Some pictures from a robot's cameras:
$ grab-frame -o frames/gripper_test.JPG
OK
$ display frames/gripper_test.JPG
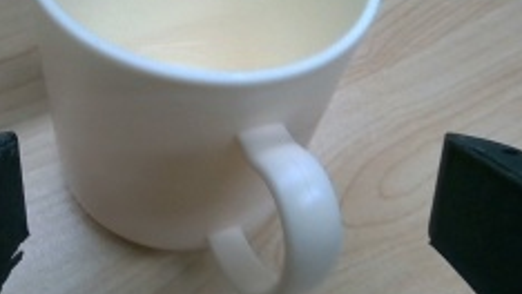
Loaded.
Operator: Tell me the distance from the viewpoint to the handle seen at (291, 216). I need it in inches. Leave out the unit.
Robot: 4
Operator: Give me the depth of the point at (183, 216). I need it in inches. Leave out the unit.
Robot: 5
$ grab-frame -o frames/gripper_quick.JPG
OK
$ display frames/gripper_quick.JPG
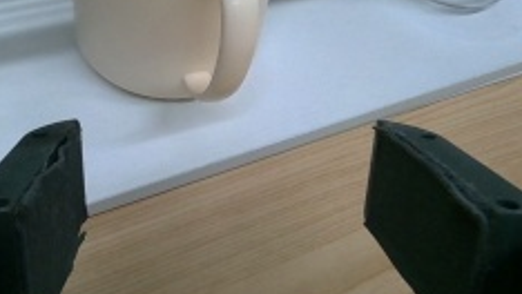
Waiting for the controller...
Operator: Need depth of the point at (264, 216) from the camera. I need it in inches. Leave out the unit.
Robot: 8
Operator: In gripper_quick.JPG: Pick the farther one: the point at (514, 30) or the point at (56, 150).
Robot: point at (514, 30)
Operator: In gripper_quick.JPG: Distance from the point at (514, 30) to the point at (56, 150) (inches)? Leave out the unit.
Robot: 11
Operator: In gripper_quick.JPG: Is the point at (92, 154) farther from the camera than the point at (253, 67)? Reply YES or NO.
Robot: NO.
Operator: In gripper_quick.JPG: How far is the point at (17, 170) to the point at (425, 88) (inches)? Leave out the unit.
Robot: 8
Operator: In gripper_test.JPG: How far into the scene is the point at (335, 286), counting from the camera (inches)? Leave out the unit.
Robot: 7
